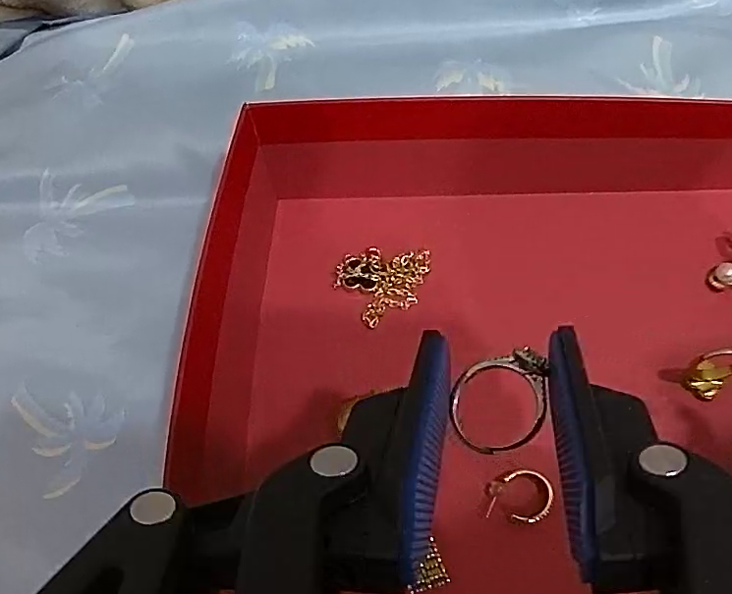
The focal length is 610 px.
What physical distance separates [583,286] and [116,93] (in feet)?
0.720

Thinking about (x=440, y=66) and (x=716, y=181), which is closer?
(x=716, y=181)

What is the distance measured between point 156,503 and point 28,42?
31.5 centimetres

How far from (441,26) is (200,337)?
183 millimetres

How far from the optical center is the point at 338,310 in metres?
0.205

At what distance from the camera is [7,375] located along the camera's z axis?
8.05 inches

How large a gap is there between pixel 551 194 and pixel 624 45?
3.36 inches

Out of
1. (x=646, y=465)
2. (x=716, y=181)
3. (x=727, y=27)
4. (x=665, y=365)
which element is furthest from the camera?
(x=727, y=27)

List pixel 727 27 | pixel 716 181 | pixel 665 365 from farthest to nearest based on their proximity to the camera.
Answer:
pixel 727 27 > pixel 716 181 > pixel 665 365

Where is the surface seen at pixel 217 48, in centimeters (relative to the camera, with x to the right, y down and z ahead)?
(-7.4, -11.1, 26.0)

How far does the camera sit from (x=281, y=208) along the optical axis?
22.8 centimetres

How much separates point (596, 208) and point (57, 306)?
21.2 centimetres

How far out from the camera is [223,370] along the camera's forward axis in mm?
172

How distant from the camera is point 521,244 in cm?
21.0

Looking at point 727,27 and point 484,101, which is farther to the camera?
point 727,27

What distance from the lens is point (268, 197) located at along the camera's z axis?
218mm

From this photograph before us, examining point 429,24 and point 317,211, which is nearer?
point 317,211

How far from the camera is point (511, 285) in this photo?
0.203m

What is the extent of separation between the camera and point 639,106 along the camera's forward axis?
181mm

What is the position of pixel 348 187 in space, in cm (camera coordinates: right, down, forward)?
(-0.7, -4.1, 22.3)

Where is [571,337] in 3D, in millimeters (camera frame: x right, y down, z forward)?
(39, 8, 112)

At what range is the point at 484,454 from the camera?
17.4cm

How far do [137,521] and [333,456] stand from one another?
3.1 centimetres
